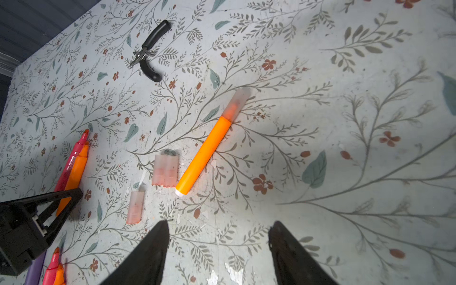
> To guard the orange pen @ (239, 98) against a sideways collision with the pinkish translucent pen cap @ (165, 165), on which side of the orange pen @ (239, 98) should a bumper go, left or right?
left
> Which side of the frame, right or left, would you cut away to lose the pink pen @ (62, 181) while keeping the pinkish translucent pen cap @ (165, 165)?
left
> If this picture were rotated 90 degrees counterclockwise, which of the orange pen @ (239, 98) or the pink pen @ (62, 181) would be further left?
the orange pen
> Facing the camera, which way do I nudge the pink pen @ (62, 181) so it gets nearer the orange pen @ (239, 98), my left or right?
left
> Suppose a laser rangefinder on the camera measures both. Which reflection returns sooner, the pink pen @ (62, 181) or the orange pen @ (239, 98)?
the orange pen
